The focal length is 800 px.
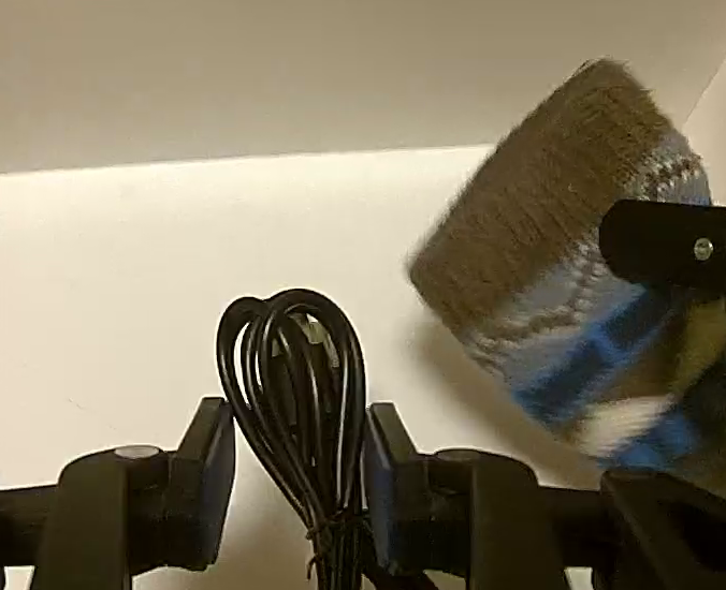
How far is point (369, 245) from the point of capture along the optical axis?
0.983ft

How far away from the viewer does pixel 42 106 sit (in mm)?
259

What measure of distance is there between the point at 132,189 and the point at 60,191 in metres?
0.028

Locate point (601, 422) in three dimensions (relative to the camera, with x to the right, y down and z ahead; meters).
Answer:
(0.061, 0.033, 0.197)

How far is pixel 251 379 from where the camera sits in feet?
0.502

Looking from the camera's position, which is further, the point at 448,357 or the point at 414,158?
the point at 414,158

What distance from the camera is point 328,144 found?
1.021 feet

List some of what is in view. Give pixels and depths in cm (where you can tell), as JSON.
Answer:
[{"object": "coiled black cable", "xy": [291, 393]}, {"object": "white box", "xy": [151, 60], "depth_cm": 25.2}]

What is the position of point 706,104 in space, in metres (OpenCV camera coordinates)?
(0.155, -0.082, 0.328)

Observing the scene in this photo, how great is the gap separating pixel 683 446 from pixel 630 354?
0.030 metres

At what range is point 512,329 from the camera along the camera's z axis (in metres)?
0.200

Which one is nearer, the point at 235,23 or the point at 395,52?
the point at 235,23

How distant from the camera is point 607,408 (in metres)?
0.195

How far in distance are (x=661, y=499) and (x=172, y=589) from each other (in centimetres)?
17.4

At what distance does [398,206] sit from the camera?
311mm

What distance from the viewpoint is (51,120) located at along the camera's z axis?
0.267 meters

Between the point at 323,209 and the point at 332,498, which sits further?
the point at 323,209

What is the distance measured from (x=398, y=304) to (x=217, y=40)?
0.113 metres
